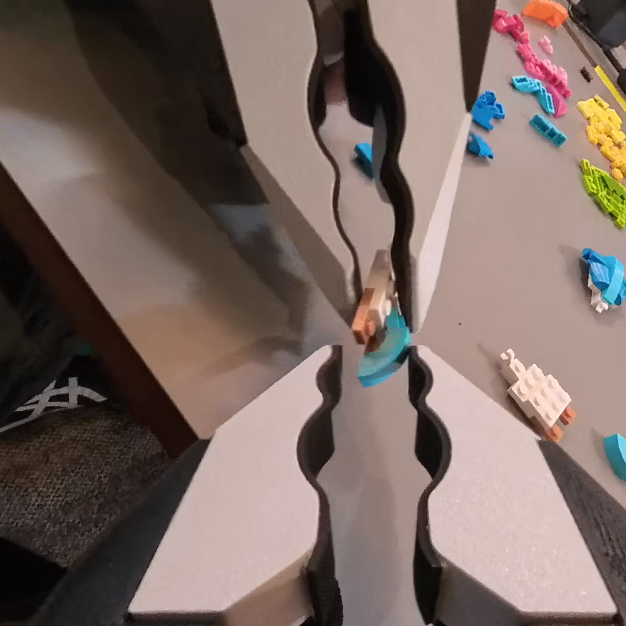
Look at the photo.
Camera-to-surface at (133, 189) range in cm?

17.4

Find the distance between the surface at (326, 361) and the camera. Give it in cm.

12.3

distance from camera to the surface at (372, 531) in cm?

14.0

Tell me how far it is between the surface at (133, 189) and the surface at (403, 481). Give it in cm.

13.5

If I'm looking through this camera, how far away is the surface at (509, 259) in cm?

25.7

What's the depth of the surface at (518, 247) in this frame in cm?

26.8

